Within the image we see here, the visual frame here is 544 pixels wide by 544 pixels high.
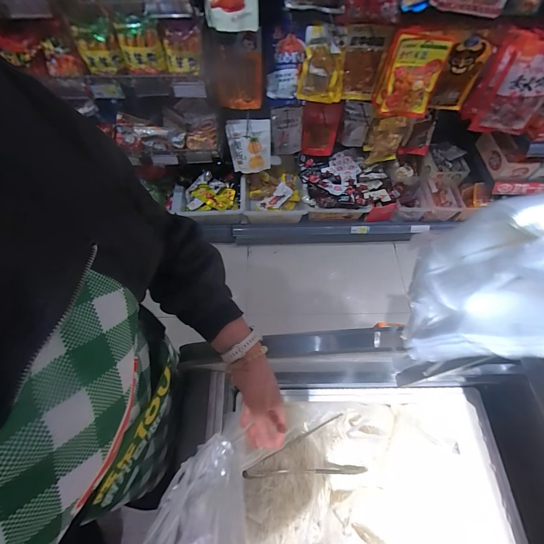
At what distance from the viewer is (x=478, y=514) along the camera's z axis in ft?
2.108

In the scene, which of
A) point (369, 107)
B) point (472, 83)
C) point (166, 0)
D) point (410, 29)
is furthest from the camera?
point (369, 107)

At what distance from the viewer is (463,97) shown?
1086 mm

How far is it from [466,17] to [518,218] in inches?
40.11

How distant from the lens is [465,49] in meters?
0.942

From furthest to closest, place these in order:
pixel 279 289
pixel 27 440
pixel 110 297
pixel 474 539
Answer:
pixel 279 289
pixel 474 539
pixel 110 297
pixel 27 440

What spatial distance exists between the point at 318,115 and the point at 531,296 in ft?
4.189

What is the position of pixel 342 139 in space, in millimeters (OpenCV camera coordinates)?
(336, -628, 1400)

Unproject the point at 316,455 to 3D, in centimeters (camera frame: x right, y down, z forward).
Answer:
(10.7, 44.3, 71.4)

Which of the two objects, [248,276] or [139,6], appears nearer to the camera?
[139,6]

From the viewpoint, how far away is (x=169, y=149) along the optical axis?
1.165 metres

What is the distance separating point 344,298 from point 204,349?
3.423 ft

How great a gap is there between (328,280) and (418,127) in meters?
0.799

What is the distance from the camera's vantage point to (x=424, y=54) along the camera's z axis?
941 millimetres

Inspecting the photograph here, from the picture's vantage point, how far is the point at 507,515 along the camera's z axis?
625mm

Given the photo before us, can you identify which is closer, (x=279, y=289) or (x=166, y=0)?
(x=166, y=0)

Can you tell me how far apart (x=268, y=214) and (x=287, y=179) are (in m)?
0.314

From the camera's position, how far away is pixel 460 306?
27.2 cm

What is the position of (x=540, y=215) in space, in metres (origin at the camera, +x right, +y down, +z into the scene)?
(0.186, -0.039, 0.205)

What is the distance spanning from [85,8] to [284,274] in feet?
4.005

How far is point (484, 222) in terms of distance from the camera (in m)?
0.243

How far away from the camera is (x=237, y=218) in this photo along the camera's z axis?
1.513m

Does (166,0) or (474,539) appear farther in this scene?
(166,0)
